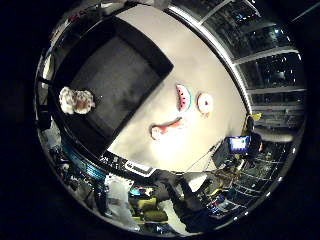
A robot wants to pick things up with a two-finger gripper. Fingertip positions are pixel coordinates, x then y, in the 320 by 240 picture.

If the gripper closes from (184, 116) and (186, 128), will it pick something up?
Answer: No

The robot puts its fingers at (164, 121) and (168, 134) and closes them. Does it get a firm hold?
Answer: Yes

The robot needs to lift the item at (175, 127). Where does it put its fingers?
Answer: [[168, 120], [170, 132]]

